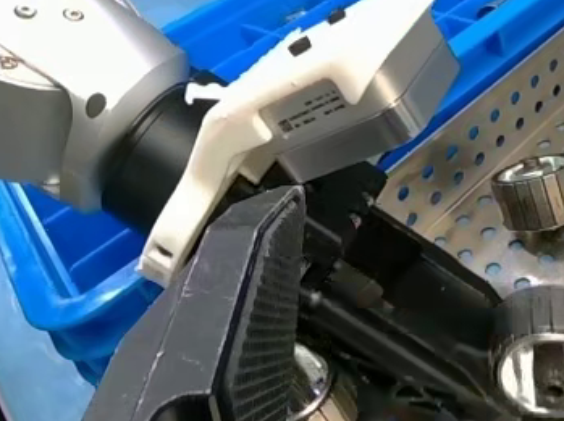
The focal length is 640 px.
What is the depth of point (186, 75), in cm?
19.1
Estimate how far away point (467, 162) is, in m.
0.284
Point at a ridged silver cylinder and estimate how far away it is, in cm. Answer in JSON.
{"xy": [542, 192], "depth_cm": 23.4}
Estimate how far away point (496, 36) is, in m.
0.294
